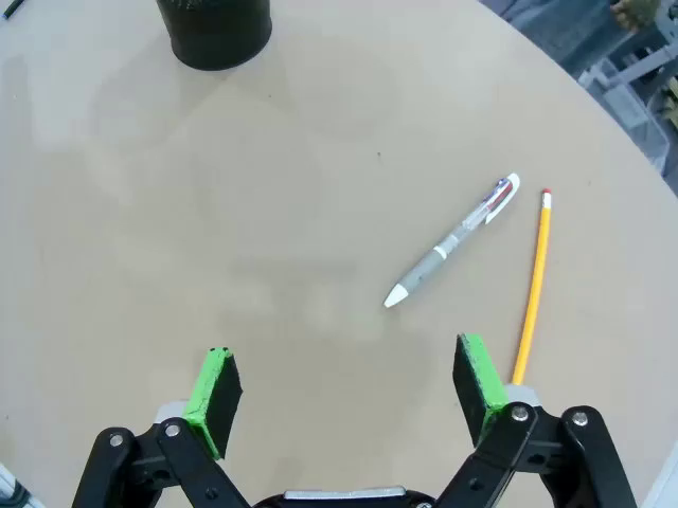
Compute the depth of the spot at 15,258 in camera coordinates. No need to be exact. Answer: 0.21 metres
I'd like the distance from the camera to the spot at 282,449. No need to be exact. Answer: 0.23 metres
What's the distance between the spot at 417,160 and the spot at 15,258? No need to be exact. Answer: 0.31 metres
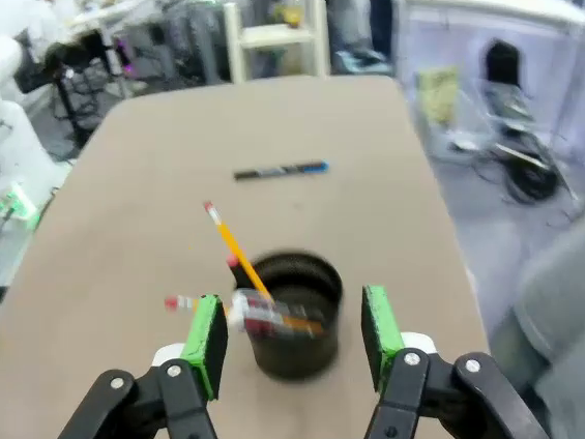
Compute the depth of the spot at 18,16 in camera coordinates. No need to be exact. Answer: 2.02 metres
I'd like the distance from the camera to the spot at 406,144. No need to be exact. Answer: 0.54 metres
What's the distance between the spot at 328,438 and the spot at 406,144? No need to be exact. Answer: 0.42 metres
